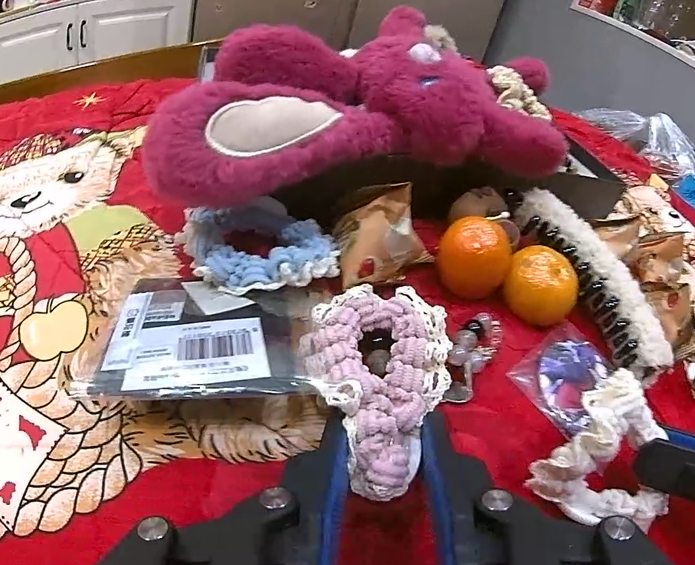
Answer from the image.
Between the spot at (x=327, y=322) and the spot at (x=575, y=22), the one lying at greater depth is the spot at (x=575, y=22).
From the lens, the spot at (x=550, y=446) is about fourteen centimetres away.
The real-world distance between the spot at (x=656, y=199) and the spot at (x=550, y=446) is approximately thirty-eight centimetres.
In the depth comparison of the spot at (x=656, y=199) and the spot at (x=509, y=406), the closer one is the spot at (x=509, y=406).
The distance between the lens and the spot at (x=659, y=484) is ten centimetres.
